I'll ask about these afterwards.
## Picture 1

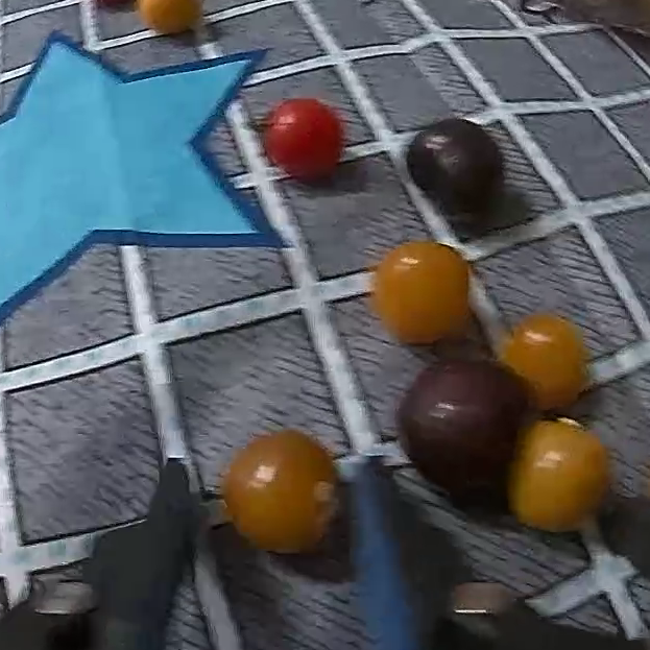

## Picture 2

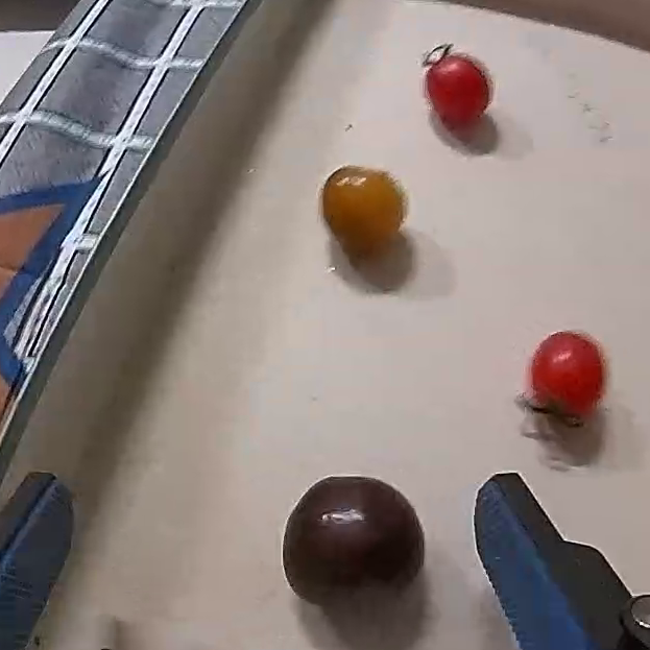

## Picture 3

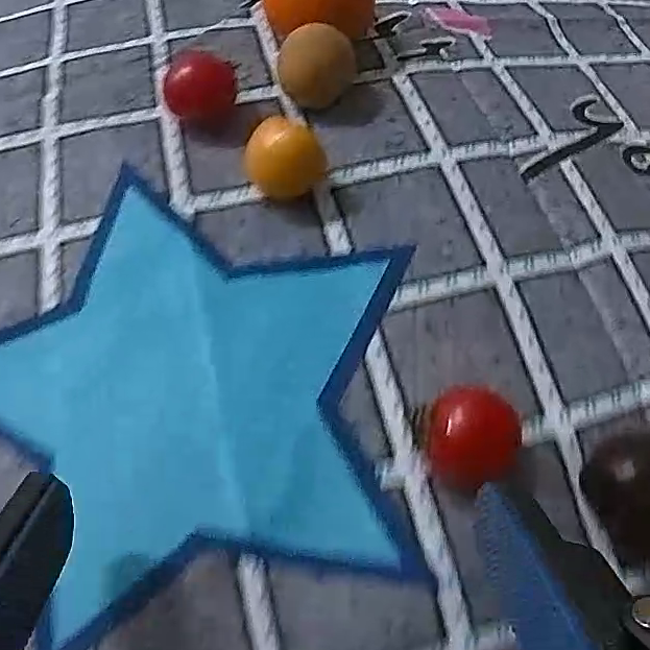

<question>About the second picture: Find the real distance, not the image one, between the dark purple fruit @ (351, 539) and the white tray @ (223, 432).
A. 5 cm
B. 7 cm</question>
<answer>A</answer>
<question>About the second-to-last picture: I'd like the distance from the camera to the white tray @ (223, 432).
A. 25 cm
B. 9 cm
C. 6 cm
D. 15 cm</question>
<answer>D</answer>
